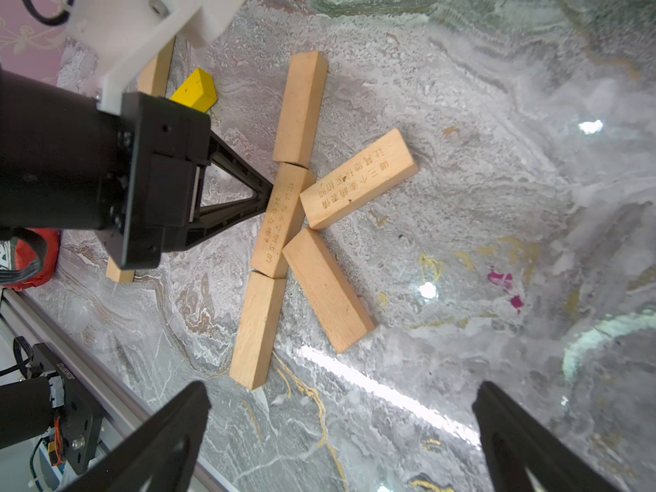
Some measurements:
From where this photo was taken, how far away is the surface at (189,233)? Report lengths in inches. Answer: 6.2 inches
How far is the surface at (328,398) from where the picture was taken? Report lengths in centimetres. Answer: 18.3 centimetres
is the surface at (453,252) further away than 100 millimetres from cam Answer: Yes
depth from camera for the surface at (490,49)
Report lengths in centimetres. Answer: 14.9 centimetres
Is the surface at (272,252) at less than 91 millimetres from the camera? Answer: No
